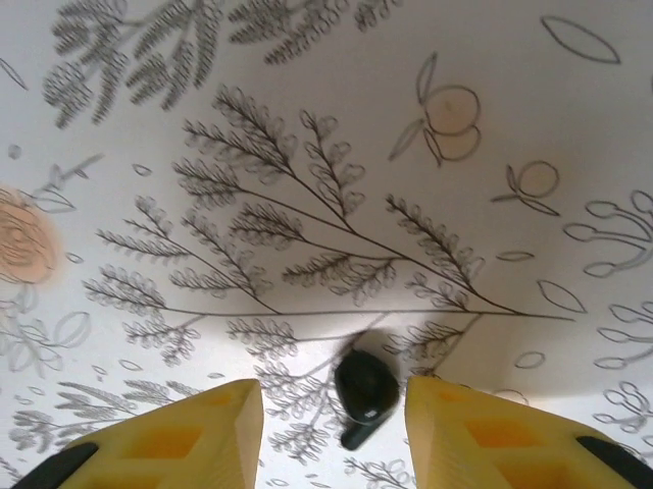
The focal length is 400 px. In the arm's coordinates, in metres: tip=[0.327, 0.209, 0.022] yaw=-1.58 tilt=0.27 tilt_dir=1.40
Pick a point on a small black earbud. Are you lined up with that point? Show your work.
Small black earbud: at (365, 384)
Spot straight below the gripper: (339, 382)
Error right in the picture ≈ 0.007 m
Error up in the picture ≈ 0.001 m
Picture right, in the arm's axes = (cos(yaw), sin(yaw)) = (cos(-1.58), sin(-1.58)) = (-0.009, -1.000)
Picture up, in the arm's axes = (-sin(yaw), cos(yaw)) = (1.000, -0.009)
Move = error right × picture right + error up × picture up = 0.007 × (-0.009, -1.000) + 0.001 × (1.000, -0.009) = (0.001, -0.007) m
Goal = tip + move = (0.327, 0.209) + (0.001, -0.007) = (0.328, 0.202) m
Length of the move = √(0.001² + (-0.007)²) = 0.007 m
Lined up (within 0.02 m)? 0.007 < 0.02, so yes
